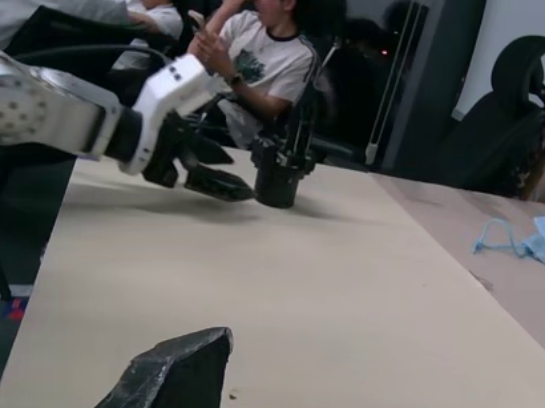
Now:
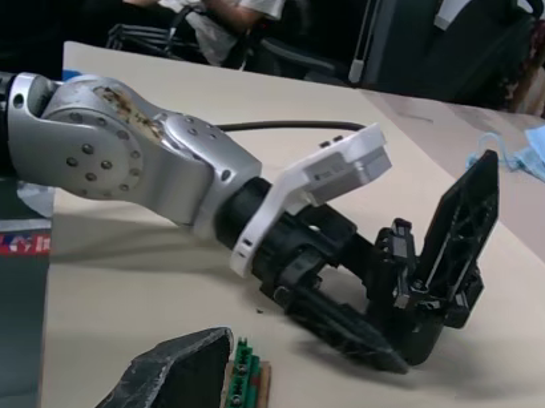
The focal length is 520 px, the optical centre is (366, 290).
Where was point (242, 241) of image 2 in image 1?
moved
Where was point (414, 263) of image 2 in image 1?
moved
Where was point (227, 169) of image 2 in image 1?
moved
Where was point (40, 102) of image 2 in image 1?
moved
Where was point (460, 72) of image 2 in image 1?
[472, 160]
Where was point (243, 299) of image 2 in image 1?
hidden
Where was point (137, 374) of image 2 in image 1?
on the gripper
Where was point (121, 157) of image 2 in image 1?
moved
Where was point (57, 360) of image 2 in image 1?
out of view
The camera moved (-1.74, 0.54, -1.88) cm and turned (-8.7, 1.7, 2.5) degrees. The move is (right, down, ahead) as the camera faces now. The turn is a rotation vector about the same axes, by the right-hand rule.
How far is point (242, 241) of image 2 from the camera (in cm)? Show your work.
In image 1: it moved, so can't triangulate
Depth by eye ≈ 29.1 cm
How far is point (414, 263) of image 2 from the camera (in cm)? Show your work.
In image 1: it moved, so can't triangulate
Depth by eye ≈ 27.6 cm
